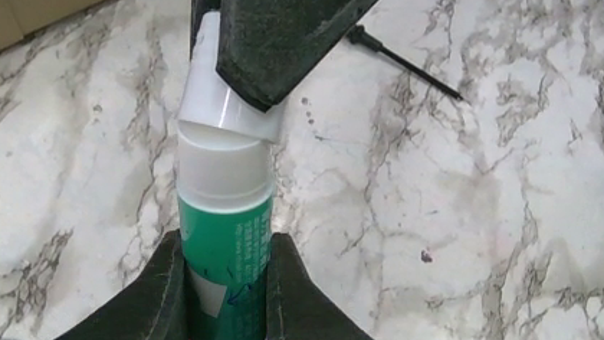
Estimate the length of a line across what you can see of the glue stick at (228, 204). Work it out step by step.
Actual size ≈ 1.8 cm
Endpoints: (179, 201), (270, 208)
Size in pixels = sqrt((270 - 179)^2 + (208 - 201)^2) = 91 px
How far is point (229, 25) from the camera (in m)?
0.093
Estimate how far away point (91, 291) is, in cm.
38.6
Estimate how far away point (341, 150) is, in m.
0.448
